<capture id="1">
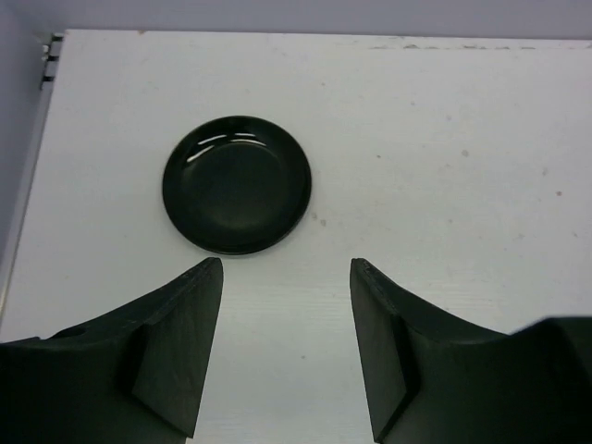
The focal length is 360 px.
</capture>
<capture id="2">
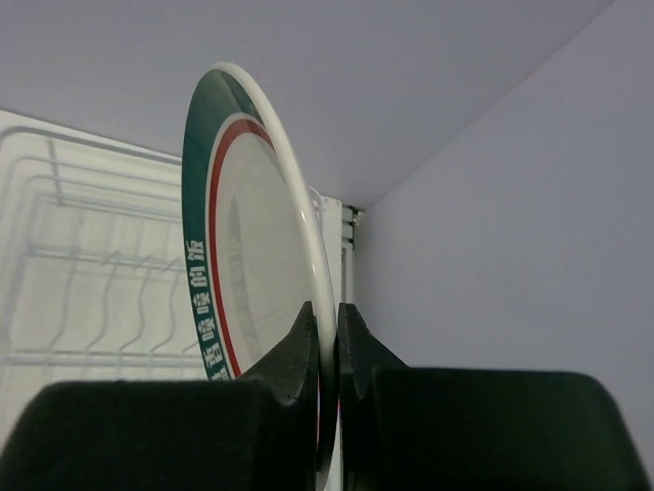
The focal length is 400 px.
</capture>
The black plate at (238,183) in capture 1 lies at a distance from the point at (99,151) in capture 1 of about 15.7 cm.
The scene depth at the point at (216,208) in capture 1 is 36.4 cm.
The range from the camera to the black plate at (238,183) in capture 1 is 37.2 cm.
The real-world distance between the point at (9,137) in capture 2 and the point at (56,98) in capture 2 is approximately 6.9 cm.
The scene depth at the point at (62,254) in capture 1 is 35.4 cm.
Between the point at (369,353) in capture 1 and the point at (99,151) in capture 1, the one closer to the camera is the point at (369,353) in capture 1.
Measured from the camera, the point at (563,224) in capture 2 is 34.3 cm away.
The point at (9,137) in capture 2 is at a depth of 44.3 cm.
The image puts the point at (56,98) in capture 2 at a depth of 43.9 cm.
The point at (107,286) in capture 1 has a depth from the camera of 34.6 cm.
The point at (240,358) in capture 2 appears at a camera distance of 24.1 cm.
